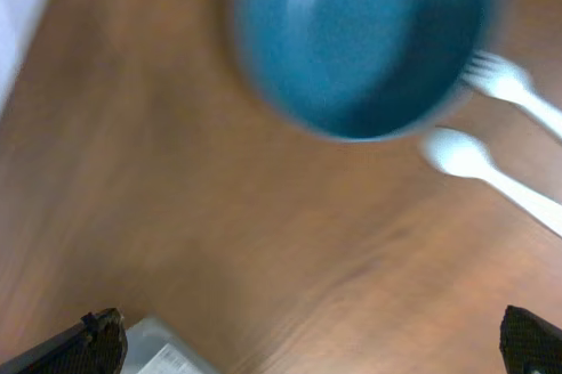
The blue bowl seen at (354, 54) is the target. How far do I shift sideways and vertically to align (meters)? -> 0.040 m to the right and 0.049 m up
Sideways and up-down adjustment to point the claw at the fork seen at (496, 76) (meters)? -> 0.144 m to the right and 0.036 m up
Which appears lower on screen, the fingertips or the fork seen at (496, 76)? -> the fingertips
